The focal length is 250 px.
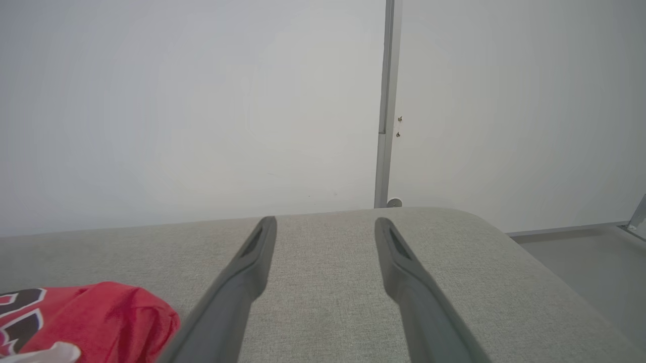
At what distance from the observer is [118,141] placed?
0.501 m

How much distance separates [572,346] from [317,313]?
0.760 feet

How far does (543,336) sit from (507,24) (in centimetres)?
64.1

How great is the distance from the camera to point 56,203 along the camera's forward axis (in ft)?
1.763

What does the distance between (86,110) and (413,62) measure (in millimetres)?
685

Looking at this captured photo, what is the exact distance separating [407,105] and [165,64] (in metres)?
0.519

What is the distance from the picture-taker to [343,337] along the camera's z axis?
22.0cm

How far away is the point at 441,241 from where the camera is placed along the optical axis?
35.4 centimetres

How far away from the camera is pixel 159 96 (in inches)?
18.82

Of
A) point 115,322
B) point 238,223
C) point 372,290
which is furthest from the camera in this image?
point 238,223

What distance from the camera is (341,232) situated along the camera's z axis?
0.368 metres

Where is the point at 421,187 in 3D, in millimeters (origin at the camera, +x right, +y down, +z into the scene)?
(279, 20, 700)

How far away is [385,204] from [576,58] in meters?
0.608

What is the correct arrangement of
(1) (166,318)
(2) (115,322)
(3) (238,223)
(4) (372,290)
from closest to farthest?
(2) (115,322), (1) (166,318), (4) (372,290), (3) (238,223)

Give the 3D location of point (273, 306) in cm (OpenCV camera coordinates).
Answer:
(-4.9, 12.6, 24.9)

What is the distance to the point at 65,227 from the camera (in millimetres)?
560

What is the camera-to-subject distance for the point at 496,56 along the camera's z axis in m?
0.579

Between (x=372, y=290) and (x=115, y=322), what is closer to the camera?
(x=115, y=322)

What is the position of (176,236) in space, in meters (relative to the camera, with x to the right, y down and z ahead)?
(-0.219, 0.085, 0.375)

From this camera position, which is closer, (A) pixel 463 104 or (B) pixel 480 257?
(B) pixel 480 257

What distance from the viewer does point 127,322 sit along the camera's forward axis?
17.4 cm

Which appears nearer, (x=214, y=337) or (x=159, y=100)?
(x=214, y=337)

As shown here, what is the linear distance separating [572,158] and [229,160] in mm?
962
